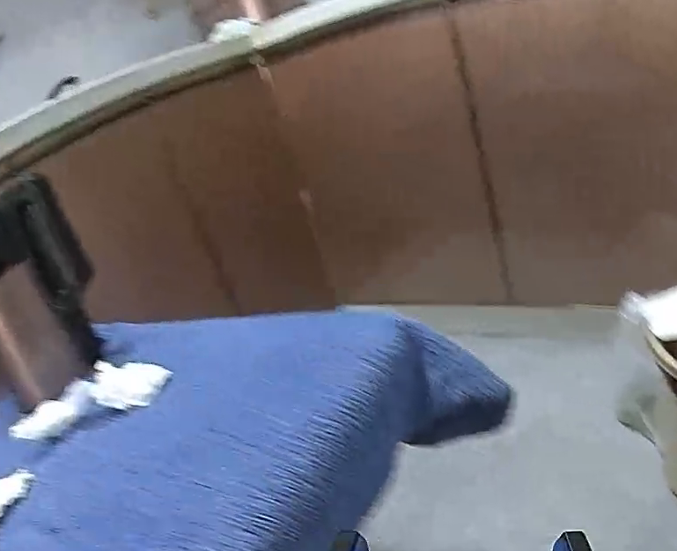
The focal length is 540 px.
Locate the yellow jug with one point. Not in this picture
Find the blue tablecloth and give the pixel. (167, 495)
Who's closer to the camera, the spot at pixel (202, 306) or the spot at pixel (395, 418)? The spot at pixel (395, 418)
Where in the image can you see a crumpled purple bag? Crumpled purple bag not found
